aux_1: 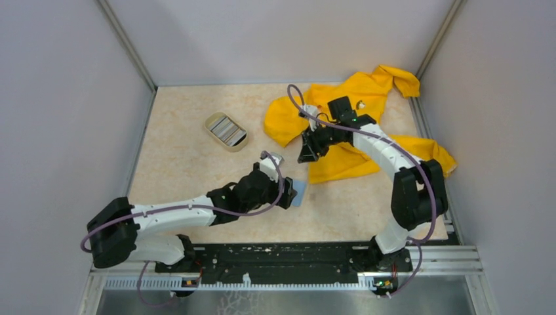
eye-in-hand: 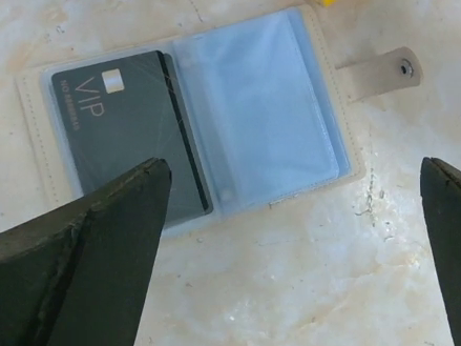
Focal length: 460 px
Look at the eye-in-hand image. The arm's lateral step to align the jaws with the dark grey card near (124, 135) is 8 centimetres left.
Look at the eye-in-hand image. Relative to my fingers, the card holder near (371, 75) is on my right.
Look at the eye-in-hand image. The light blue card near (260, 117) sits 9 centimetres from the gripper's fingertips.
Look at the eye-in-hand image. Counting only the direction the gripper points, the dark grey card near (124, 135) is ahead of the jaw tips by 5 centimetres.
